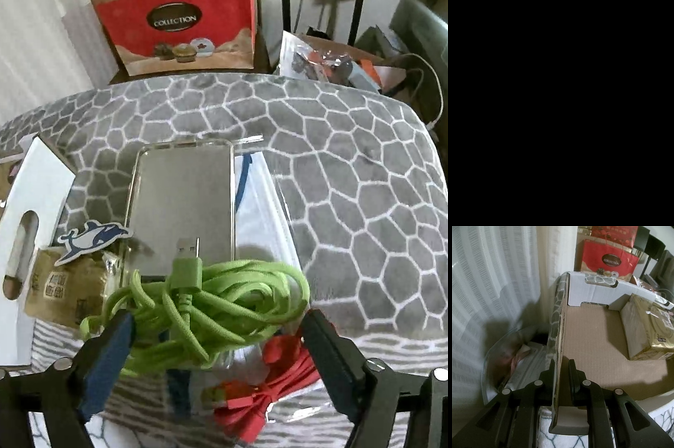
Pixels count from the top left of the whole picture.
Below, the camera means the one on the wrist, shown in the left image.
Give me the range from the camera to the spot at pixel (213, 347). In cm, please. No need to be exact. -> 11
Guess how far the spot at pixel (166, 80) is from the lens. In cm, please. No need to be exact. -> 24
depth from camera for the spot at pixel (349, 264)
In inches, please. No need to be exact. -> 6
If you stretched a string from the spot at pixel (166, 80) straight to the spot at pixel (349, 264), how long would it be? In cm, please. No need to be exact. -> 25
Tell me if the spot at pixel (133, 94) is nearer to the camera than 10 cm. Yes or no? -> No.
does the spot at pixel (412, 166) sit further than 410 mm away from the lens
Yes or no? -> No.
